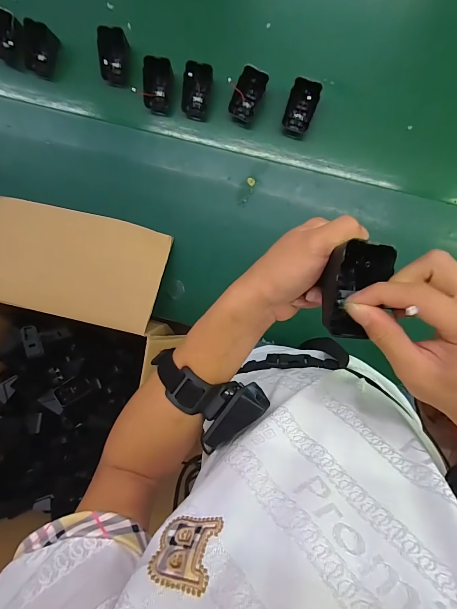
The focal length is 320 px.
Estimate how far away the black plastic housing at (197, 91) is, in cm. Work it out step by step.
Endpoints: (199, 63), (193, 119)
Actual size ~ 9.1 cm
Size in pixels = sqrt((199 - 193)**2 + (119 - 63)**2) = 56 px
Distance = focal length * actual size / size in pixels = 320 * 9.1 / 56 = 52.0 cm
